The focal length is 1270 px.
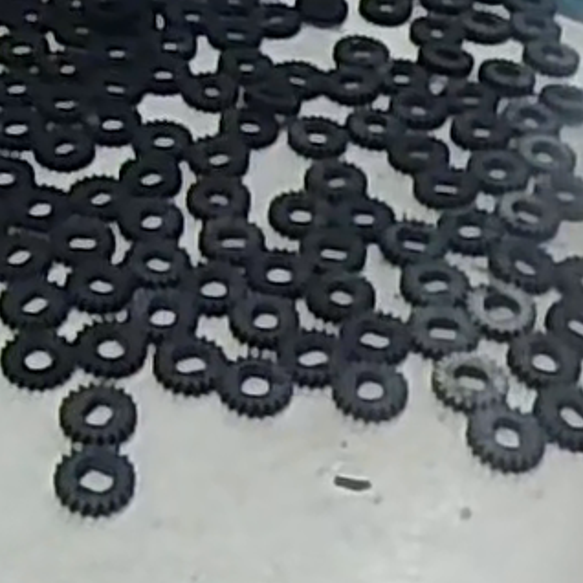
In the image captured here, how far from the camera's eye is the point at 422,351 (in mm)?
191

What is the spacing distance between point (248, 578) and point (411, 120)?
101mm

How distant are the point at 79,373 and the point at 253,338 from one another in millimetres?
27

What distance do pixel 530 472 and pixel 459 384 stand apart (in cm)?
1.7

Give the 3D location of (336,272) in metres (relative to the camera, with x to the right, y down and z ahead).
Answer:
(0.007, -0.003, 0.202)

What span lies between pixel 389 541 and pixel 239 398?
3.0 cm

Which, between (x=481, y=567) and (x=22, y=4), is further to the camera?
(x=22, y=4)

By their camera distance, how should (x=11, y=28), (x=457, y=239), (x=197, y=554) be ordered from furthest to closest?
(x=11, y=28)
(x=457, y=239)
(x=197, y=554)

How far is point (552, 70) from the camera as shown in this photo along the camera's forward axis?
24.6cm

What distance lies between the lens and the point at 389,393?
0.185 metres

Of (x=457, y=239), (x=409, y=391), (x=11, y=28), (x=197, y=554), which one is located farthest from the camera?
(x=11, y=28)

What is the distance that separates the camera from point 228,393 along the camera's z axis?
0.184 m

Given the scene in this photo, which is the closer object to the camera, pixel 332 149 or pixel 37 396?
pixel 37 396

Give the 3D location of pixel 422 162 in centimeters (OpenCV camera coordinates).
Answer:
(2.3, -2.3, 22.4)

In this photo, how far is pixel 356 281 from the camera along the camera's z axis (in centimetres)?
20.0

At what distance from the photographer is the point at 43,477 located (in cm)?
17.1

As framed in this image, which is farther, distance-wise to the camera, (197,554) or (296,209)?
(296,209)

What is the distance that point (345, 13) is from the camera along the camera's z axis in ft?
0.840

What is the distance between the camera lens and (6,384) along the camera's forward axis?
0.181 metres

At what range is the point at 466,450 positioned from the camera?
0.590 ft

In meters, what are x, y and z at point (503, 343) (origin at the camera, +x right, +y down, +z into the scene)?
(0.031, 0.008, 0.193)

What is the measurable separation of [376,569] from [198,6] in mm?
131
